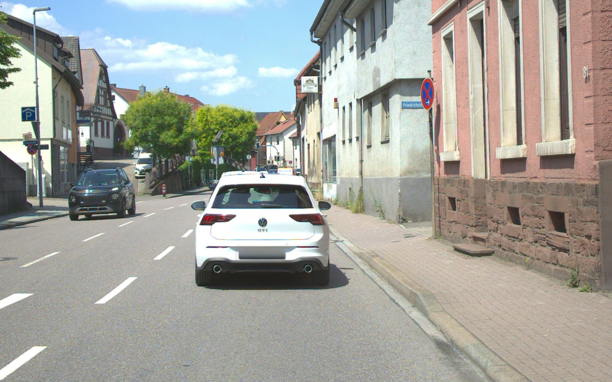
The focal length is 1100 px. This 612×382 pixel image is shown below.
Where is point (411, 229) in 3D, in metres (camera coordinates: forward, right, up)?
(24.31, 2.32, -0.84)

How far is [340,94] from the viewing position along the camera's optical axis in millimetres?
43304

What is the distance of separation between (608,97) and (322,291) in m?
4.39

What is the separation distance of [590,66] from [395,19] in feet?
51.3

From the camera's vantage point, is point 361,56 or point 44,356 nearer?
point 44,356

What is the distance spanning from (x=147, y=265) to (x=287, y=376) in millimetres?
9395

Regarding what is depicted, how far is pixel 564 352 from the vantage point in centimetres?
847

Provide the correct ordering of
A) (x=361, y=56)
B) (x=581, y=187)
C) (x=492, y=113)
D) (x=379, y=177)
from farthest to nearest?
(x=361, y=56)
(x=379, y=177)
(x=492, y=113)
(x=581, y=187)

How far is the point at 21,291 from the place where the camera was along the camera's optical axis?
44.9 ft

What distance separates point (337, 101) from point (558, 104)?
3232 cm

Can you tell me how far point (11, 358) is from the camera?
8946 mm

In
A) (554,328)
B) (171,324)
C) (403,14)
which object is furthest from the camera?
(403,14)

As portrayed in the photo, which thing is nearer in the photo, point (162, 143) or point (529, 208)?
point (529, 208)

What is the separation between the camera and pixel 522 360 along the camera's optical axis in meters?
8.40

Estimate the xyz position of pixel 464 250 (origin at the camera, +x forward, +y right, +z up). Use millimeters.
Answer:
(17261, 2468, -915)

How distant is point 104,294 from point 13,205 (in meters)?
26.9

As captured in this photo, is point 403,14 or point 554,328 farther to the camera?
point 403,14

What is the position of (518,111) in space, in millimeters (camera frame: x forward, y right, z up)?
(15179, 2927, 1089)

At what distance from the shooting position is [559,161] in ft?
42.4

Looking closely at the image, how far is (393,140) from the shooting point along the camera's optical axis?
93.2 feet

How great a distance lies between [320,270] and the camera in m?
13.5

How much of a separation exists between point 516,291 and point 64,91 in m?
49.7

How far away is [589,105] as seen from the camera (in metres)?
11.8
